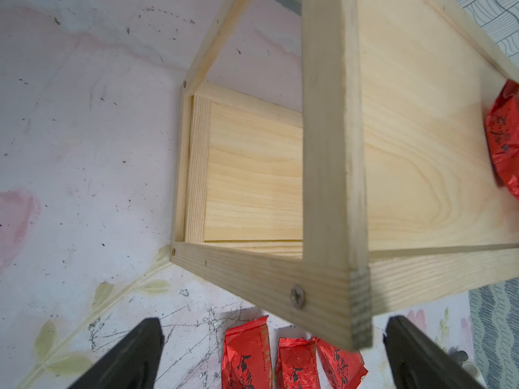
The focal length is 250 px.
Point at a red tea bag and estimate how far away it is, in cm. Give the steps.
Pixel: (247, 388)
Edge pixels: (222, 367), (271, 367)
Apparent size = 271 − 222 = 49 px
Real size ≈ 5.3 cm
Distance = focal length × real size / apparent size = 250 × 5.3 / 49 = 27.0 cm
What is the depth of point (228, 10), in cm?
16.5
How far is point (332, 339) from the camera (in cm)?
6.7
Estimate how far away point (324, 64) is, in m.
0.080
